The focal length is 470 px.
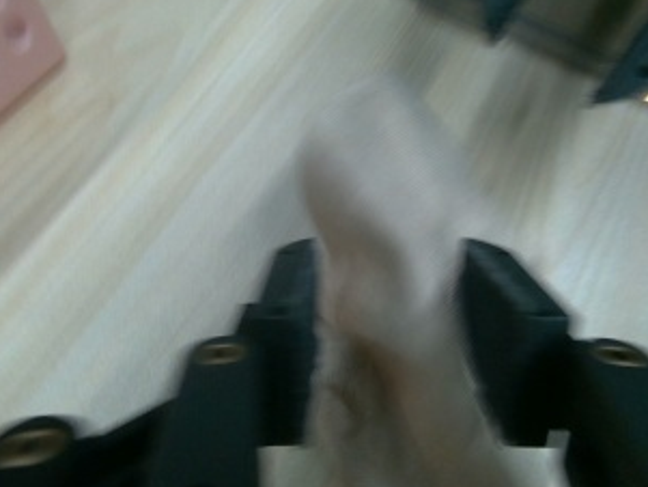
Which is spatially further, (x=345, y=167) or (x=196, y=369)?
(x=345, y=167)

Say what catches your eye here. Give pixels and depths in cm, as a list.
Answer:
- cloth [382,313]: 11.4 cm

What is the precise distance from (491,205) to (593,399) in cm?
11.3

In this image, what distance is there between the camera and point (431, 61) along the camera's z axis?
0.630 feet

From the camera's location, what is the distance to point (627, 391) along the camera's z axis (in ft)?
0.190

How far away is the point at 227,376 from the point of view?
2.55 inches

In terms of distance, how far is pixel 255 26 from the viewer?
0.196 m

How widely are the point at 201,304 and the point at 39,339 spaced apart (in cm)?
4.7

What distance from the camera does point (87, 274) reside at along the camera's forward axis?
149 millimetres

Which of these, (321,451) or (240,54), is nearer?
(321,451)

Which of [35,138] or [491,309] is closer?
[491,309]

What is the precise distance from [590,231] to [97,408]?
169 mm

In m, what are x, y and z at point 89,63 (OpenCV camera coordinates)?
(-0.090, -0.069, 0.184)

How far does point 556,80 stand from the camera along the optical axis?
0.626 feet

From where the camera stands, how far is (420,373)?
10.5 centimetres

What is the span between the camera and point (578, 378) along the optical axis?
6.5cm

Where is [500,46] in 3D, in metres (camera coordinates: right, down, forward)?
(0.076, -0.085, 0.198)

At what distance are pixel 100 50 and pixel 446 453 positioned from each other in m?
0.187
